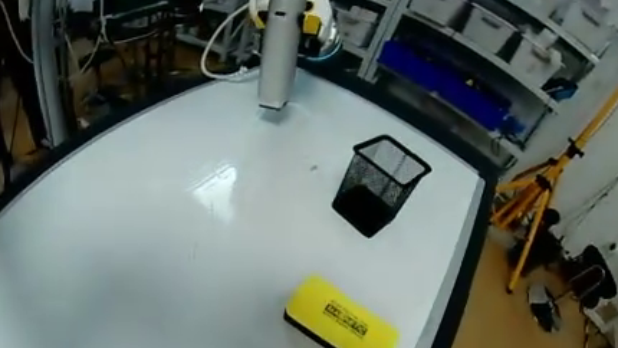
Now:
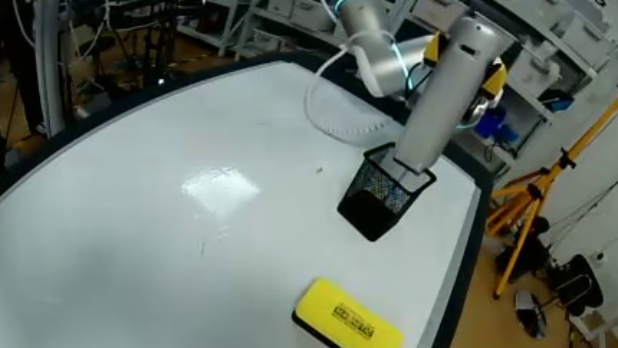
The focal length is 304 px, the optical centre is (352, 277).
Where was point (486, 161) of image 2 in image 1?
[493, 155]
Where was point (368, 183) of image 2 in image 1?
[361, 177]
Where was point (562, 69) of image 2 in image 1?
[564, 57]
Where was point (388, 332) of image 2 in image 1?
[382, 330]
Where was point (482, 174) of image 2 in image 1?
[487, 167]
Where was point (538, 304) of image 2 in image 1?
[551, 297]
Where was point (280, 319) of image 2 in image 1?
[274, 320]
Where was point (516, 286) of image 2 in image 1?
[529, 280]
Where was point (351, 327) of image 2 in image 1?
[343, 325]
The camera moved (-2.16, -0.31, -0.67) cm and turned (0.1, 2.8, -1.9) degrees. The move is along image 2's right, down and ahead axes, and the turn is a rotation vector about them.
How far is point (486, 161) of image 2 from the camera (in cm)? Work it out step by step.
Same point in image 1: (493, 155)
Lens distortion: too large to triangulate
Estimated depth ≈ 200.9 cm
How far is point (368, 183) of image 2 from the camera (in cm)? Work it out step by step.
Same point in image 1: (361, 177)
Lens distortion: small
Without the rotation = (361, 177) rotated by (-0.1, -2.8, 1.9) degrees = (349, 178)
Shift in x = 349 − 368 = -19 px
Pixels from centre = 349 − 352 = -3 px
Depth = (focal length × move right − pixels from centre × move ahead) ÷ shift = (304 × (-2.16) − (-3) × (-0.67)) ÷ (-19) = (-656.64 − 2.01) ÷ (-19) = -658.65 ÷ (-19) = 34.7 cm
